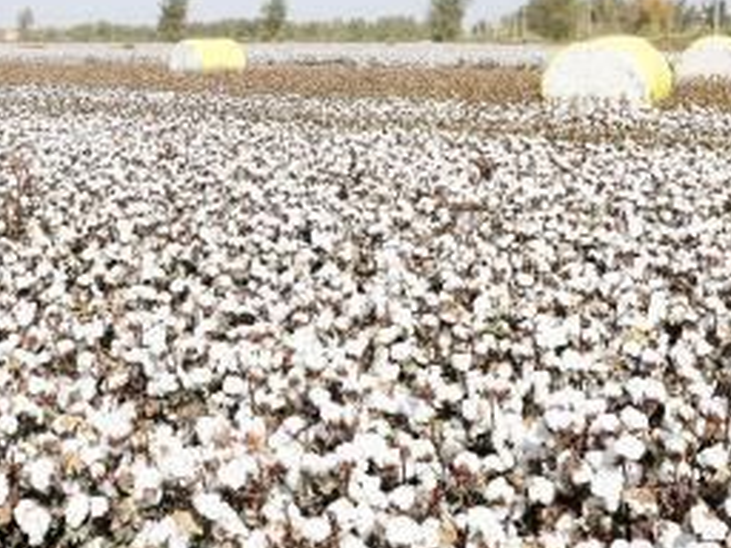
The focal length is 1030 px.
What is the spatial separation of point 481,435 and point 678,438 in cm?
96

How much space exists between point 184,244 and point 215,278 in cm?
118

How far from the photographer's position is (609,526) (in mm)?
4856

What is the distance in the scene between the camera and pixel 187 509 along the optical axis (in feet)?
16.2

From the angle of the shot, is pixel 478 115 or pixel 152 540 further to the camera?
pixel 478 115

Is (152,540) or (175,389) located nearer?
(152,540)

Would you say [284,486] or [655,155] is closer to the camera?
[284,486]

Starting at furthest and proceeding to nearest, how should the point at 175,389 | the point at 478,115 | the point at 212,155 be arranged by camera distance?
the point at 478,115 > the point at 212,155 > the point at 175,389

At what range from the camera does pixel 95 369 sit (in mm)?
6426

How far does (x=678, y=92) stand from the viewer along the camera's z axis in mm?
25838

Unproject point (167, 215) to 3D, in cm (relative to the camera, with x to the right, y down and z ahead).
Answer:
(-208, -61, 1059)

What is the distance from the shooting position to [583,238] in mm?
10158

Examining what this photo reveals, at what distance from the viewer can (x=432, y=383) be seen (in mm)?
6324

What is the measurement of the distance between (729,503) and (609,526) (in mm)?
495

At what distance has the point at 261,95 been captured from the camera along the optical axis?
26.0 metres

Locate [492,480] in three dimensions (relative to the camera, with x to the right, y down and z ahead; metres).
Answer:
(0.57, 0.96, 5.17)

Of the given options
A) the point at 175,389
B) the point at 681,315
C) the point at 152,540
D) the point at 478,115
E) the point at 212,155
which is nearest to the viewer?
the point at 152,540

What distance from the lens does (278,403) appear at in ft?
19.3

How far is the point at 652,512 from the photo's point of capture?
4935mm

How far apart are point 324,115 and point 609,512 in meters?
17.1

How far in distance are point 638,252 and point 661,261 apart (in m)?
0.37

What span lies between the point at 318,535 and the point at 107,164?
985 centimetres

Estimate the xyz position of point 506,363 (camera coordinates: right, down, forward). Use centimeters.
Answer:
(85, 55, 685)
